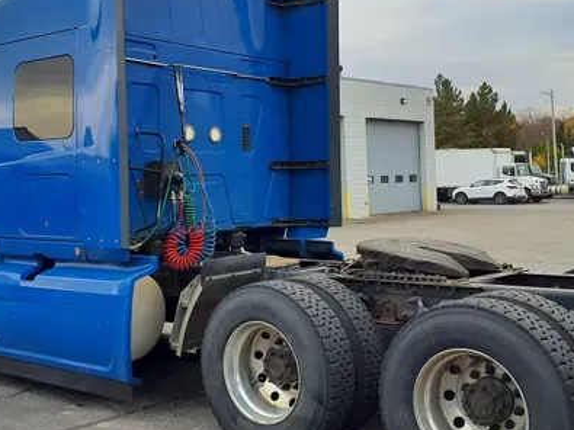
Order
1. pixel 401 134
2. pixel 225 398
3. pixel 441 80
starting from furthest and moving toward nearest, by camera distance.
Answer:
pixel 441 80 > pixel 401 134 > pixel 225 398

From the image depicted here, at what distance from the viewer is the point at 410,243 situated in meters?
5.24

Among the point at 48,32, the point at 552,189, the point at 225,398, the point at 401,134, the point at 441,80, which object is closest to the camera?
the point at 225,398

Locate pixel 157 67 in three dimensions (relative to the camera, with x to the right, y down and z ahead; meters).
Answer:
(-0.95, -1.08, 5.70)

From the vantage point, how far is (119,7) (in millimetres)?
5154

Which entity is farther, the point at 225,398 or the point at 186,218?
the point at 186,218

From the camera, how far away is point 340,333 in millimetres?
4377

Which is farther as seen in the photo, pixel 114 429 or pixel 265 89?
pixel 265 89

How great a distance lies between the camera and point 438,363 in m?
3.90

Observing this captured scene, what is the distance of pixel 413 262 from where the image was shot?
475 cm

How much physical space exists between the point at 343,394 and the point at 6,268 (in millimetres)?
3180

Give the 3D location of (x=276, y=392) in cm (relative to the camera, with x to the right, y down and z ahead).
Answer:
(-6, 106, 471)

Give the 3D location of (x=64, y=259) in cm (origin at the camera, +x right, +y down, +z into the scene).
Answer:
(-164, 33, 579)

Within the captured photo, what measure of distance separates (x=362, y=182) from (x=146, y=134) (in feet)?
82.3

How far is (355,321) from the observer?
177 inches

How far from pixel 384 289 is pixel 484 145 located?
74408 mm

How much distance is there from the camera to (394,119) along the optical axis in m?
33.0

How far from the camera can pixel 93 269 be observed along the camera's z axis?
18.4 ft

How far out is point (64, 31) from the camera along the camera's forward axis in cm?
553

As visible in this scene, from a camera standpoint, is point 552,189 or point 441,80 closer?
point 552,189

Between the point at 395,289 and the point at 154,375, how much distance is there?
7.29ft

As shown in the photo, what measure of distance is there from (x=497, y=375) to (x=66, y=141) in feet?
11.1

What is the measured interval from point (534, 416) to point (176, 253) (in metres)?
2.92
